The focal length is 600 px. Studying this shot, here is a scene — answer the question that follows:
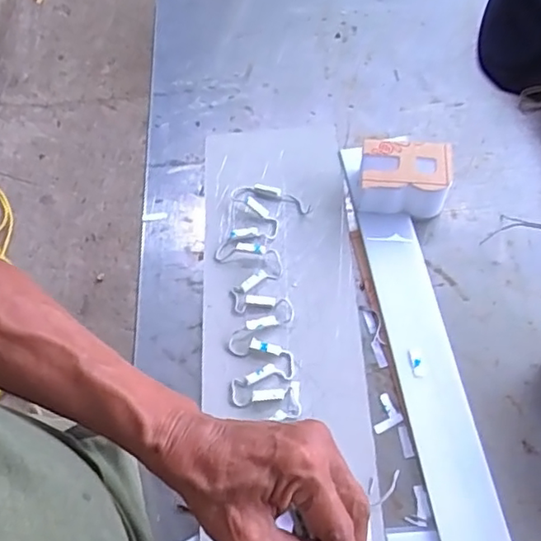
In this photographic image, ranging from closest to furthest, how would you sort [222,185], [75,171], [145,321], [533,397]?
[533,397]
[145,321]
[222,185]
[75,171]

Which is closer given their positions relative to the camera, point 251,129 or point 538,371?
point 538,371

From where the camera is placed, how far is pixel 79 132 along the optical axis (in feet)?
5.748

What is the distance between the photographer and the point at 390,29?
2.290ft

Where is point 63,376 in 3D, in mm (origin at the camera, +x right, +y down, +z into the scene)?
(-119, 62, 349)

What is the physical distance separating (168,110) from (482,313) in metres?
0.394

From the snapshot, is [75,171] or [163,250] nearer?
[163,250]

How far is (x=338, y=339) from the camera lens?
509 mm

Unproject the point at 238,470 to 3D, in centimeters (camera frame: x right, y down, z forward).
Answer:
(-1.7, 10.8, 31.8)

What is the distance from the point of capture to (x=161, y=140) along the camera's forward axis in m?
0.642

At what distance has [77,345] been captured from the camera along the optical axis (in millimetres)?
356

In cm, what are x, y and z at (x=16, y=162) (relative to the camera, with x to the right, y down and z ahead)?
(-67.6, -28.5, 163.9)

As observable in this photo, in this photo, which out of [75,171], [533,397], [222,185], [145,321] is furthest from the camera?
[75,171]

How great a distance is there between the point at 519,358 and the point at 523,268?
3.54 inches

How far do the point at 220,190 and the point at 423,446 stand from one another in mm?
308

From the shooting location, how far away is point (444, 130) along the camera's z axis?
2.014ft

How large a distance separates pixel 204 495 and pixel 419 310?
0.265 meters

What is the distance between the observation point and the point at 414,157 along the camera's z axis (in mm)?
555

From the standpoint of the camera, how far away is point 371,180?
0.538m

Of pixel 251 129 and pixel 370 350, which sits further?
pixel 251 129

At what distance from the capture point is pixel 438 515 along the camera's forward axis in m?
0.435

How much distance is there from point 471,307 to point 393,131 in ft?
0.656

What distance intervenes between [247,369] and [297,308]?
0.071 metres
